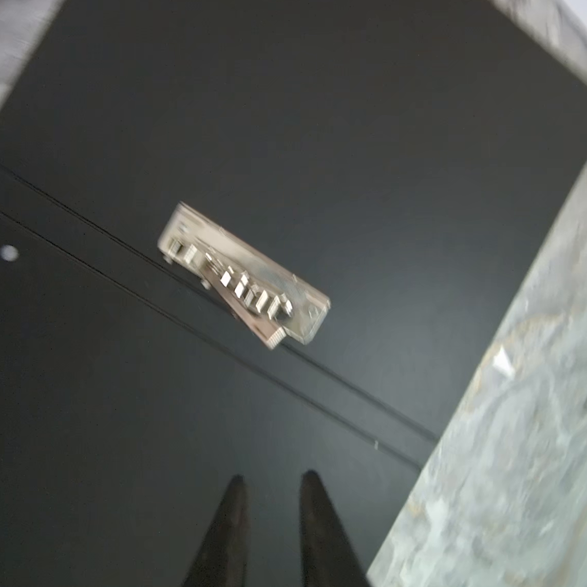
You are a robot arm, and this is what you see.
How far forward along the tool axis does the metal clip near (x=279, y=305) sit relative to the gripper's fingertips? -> Around 116 millimeters forward.
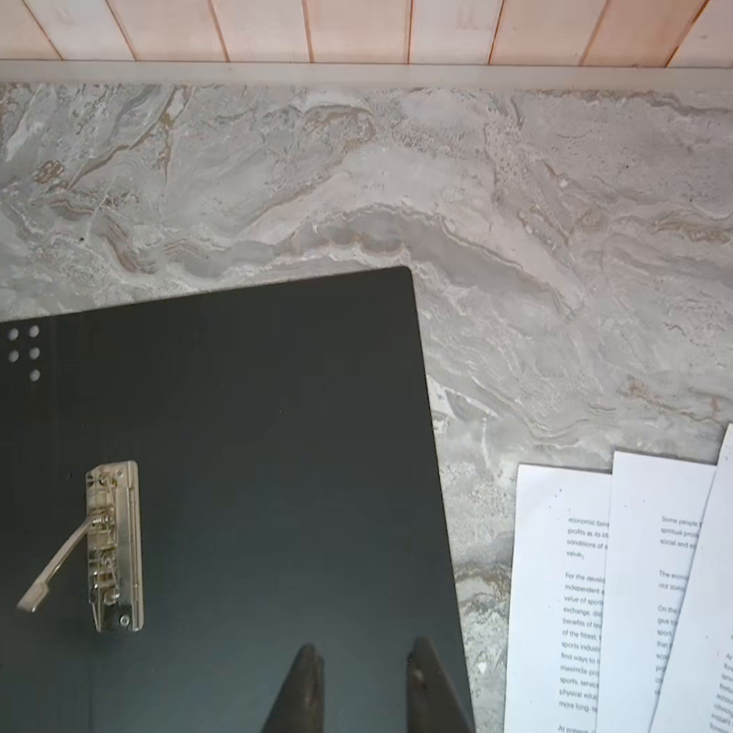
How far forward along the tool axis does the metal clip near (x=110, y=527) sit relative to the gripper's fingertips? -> Around 177 millimeters forward.
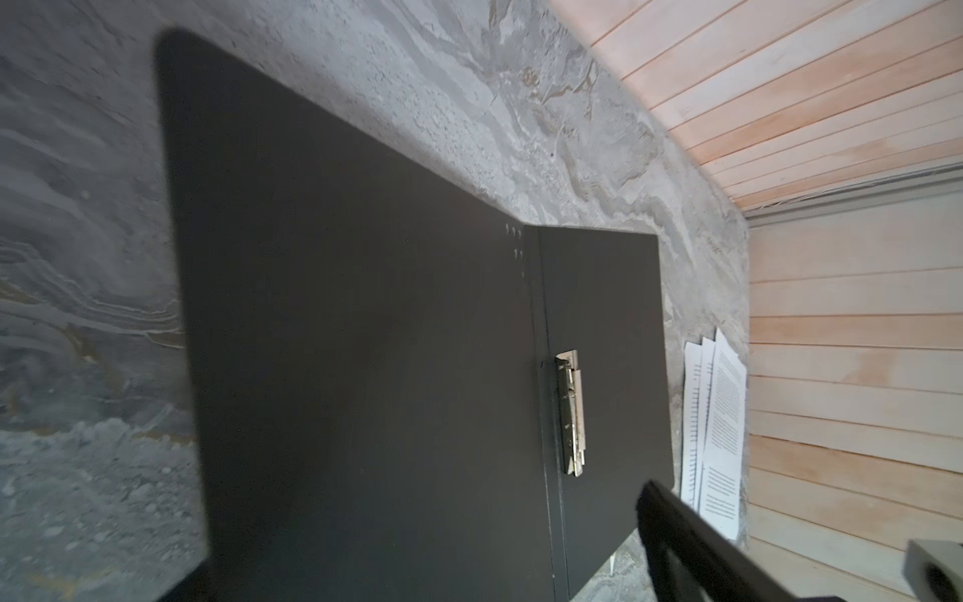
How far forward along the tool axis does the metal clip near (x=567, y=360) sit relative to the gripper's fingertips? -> Around 182 millimeters forward.
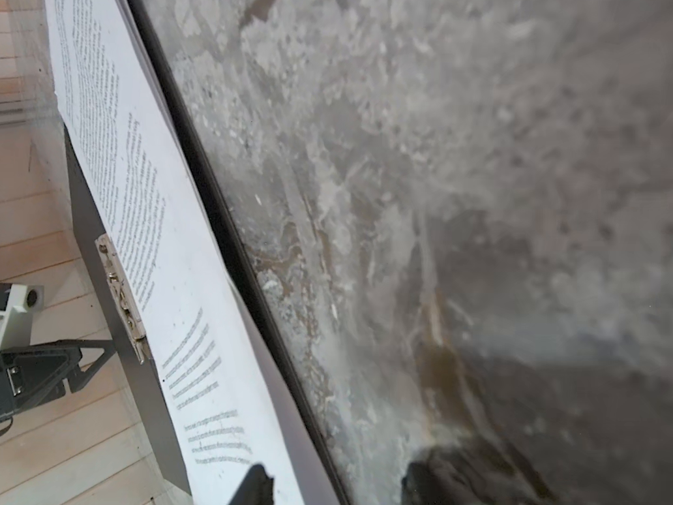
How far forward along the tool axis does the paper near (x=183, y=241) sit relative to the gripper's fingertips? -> Around 85 millimeters forward.
